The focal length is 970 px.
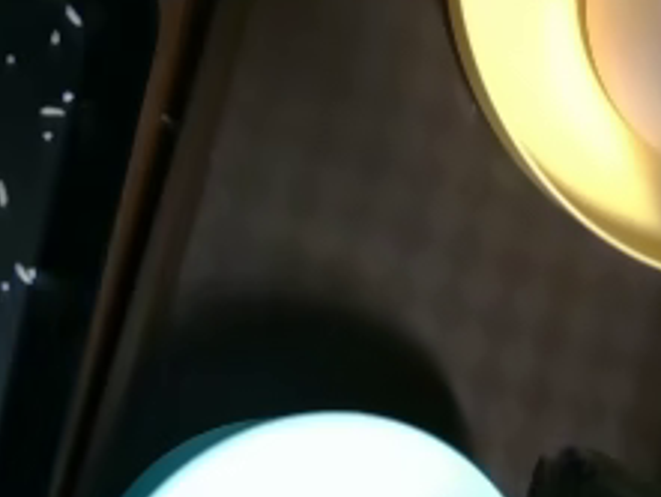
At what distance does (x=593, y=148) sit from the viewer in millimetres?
313

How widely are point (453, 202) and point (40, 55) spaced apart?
0.418ft

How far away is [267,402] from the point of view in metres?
0.276

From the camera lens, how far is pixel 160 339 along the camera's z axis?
262 mm

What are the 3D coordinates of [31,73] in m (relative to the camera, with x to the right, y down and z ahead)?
(-0.079, -0.046, 0.246)

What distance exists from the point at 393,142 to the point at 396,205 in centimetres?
1.8

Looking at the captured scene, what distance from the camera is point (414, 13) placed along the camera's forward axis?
0.292 m

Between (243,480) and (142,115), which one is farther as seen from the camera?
(243,480)

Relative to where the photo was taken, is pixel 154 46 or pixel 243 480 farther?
pixel 243 480

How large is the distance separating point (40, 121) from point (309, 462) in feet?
0.382

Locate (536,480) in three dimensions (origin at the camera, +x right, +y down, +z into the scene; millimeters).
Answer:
(57, 67, 312)

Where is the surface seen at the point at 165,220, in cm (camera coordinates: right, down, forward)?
(-4.5, -0.8, 26.1)

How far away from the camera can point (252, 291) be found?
27.3cm

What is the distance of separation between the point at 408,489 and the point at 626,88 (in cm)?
13.1

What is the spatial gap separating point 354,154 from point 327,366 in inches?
2.38

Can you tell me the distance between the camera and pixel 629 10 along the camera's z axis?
0.289 m

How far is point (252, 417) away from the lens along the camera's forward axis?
0.899 ft

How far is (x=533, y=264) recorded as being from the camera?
12.21 inches

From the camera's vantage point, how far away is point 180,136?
26.2cm

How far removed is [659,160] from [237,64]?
136 mm
